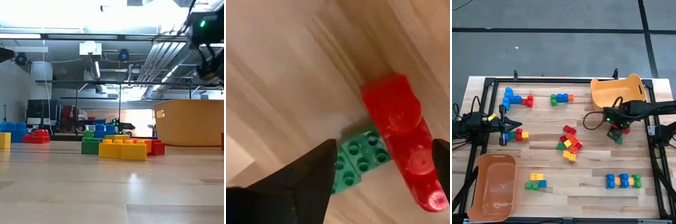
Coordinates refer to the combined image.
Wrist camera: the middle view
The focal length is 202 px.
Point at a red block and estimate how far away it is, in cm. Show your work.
Location: (404, 140)
Endpoints: (391, 154), (430, 134)
Span in the image = sqrt((430 - 391)^2 + (154 - 134)^2) = 44 px
Real span ≈ 2.9 cm
Depth = focal length * real span / span in the image = 202 * 2.9 / 44 = 13.3 cm
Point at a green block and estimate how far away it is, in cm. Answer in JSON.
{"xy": [361, 158], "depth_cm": 15.9}
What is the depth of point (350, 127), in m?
0.173
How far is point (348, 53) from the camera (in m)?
0.156
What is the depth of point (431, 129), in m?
0.180
